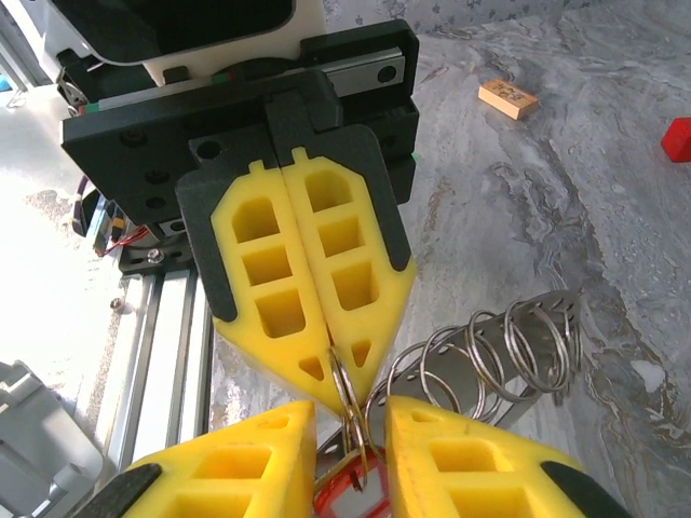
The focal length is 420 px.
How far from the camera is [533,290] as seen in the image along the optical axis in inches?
12.56

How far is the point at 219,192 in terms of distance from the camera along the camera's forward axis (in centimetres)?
10.3

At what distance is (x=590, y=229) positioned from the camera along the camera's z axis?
351 mm

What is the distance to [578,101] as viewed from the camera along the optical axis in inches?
18.25

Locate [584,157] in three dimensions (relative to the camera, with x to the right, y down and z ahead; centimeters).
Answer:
(23.1, -10.0, 40.6)

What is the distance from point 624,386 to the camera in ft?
0.881

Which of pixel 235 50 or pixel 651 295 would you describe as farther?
pixel 651 295

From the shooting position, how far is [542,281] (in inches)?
12.76

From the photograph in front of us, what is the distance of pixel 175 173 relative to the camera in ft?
0.407

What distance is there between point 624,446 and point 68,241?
1.569ft

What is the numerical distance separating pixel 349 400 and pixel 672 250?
348 mm

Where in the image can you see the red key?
(343, 498)

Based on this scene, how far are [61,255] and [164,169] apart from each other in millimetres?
347

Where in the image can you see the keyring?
(347, 420)

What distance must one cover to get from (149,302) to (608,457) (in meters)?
0.344

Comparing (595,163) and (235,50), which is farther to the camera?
(595,163)

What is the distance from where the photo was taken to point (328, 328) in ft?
0.331

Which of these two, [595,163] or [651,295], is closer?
[651,295]

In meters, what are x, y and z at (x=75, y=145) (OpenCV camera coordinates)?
(-0.070, -0.029, 0.107)
